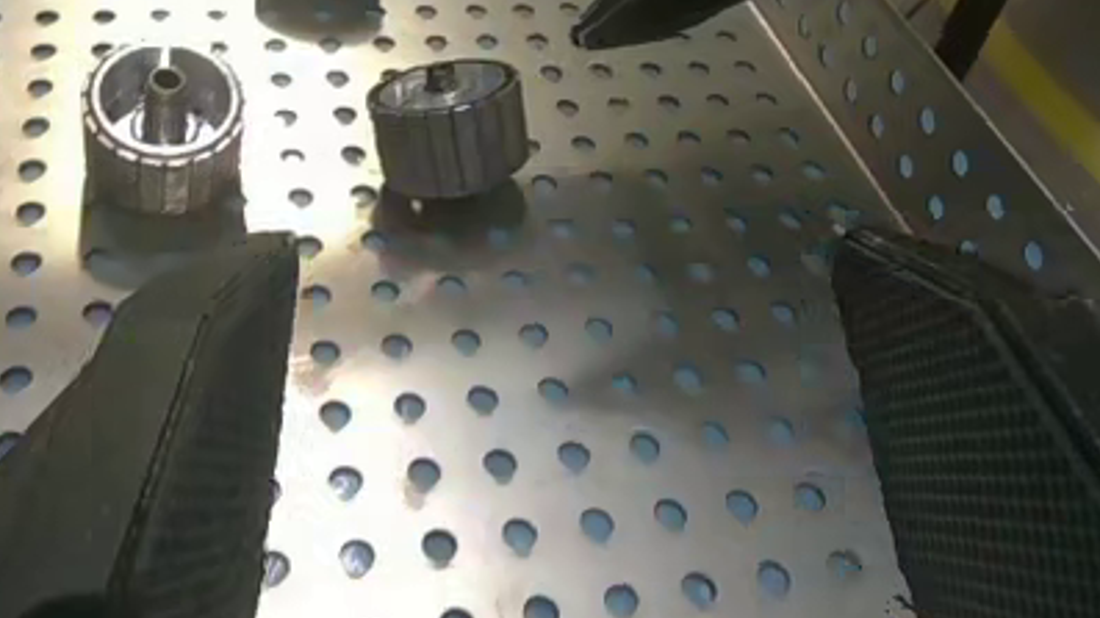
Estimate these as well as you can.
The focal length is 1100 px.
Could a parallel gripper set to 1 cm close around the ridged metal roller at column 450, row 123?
no
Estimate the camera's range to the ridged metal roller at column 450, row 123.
I'd say 9 in.
